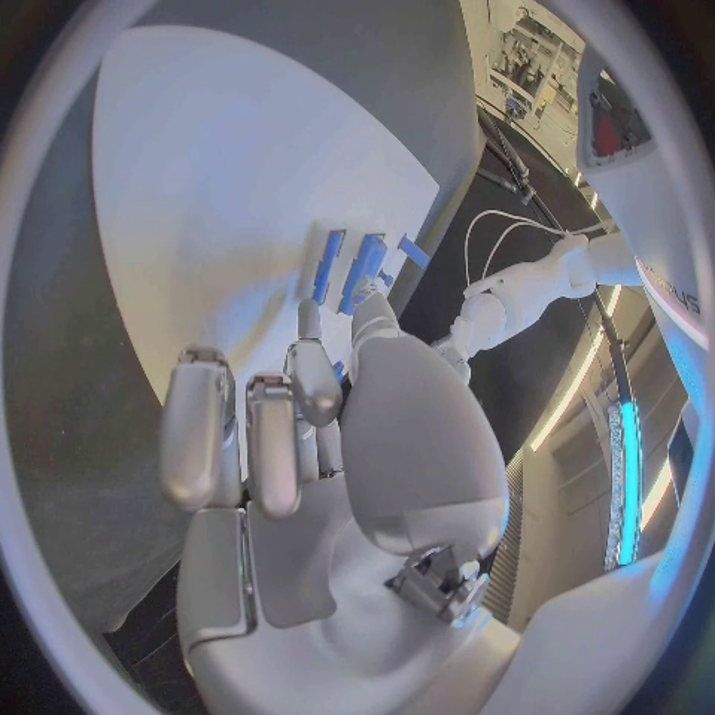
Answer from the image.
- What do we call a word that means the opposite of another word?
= It is called an antonym.
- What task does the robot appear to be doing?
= Handling small blue pieces
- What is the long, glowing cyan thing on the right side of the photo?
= It is a strip of light.
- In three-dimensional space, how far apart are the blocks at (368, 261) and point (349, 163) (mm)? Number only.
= 63
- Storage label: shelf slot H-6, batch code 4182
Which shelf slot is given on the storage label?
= Slot H-6
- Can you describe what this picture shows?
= A robotic hand reaches toward several small blue pieces on a white surface, with another white robot arm and an indoor space in the background.
